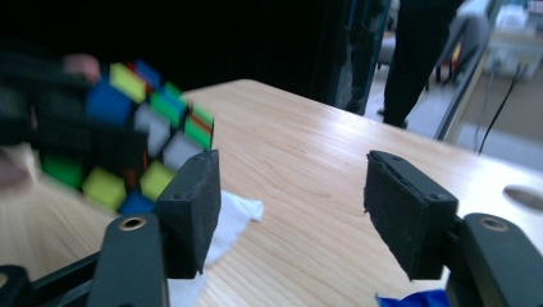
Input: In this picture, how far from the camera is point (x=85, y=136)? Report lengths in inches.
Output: The depth is 4.2in.
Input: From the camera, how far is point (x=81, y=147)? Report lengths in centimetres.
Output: About 10.8cm from the camera.
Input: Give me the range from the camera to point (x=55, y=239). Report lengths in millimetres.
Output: Approximately 235mm.
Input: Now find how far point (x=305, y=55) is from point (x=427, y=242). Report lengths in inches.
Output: ~55.0in
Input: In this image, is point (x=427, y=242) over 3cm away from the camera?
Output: yes
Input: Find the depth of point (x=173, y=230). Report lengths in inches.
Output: I'd say 2.7in.
